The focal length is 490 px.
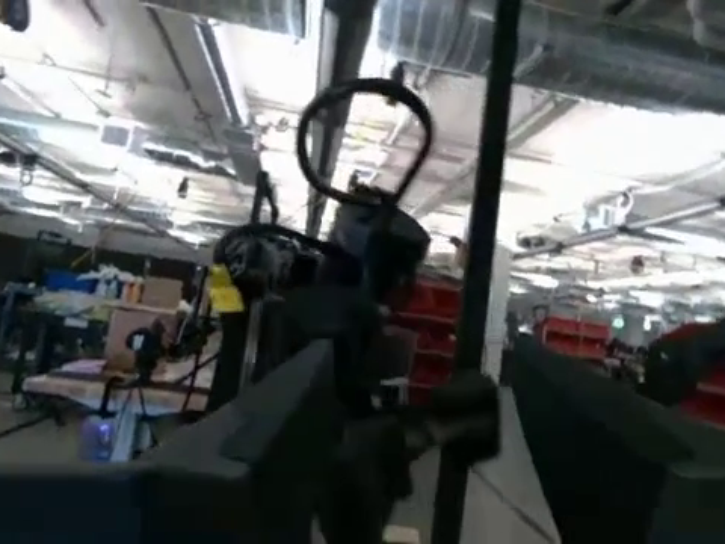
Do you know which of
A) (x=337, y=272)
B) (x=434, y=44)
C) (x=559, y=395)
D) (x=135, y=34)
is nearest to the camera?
(x=559, y=395)

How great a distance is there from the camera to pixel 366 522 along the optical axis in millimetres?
225

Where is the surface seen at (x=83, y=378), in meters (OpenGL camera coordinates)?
(-1.125, -0.431, -2.020)

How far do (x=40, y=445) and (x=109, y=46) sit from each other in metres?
2.580

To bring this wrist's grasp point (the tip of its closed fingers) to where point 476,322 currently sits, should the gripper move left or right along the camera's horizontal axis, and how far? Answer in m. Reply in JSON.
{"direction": "right", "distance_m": 0.153}

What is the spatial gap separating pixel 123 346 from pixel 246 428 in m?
2.367

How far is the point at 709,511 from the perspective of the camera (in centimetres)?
4.8

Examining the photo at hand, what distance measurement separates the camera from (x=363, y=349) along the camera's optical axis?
272 millimetres

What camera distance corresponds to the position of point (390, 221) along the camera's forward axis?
1.039 ft

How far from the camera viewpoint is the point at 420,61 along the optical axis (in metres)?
2.525

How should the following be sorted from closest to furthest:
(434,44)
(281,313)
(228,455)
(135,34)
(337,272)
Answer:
(228,455), (281,313), (337,272), (434,44), (135,34)

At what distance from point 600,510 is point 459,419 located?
0.199 meters

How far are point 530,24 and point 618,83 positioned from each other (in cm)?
61.4

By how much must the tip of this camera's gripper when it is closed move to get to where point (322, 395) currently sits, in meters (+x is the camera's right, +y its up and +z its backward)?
(-0.022, 0.000, 0.028)

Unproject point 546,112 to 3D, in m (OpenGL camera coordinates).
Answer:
(1.192, 1.034, -3.128)

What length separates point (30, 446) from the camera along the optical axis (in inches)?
117.23

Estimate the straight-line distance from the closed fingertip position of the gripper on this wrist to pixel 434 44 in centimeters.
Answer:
262.5

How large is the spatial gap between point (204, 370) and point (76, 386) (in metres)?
0.499

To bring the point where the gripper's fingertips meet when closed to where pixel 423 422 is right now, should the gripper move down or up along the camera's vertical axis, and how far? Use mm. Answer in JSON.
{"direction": "down", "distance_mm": 61}

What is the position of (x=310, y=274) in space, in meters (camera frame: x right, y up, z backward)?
(-0.036, -0.002, -0.345)

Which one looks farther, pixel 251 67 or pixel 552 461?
pixel 251 67

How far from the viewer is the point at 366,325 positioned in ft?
0.922

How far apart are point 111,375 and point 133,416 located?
204 mm

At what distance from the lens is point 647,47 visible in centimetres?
237.8

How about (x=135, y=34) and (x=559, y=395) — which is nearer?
(x=559, y=395)

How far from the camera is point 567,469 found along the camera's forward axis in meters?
0.079
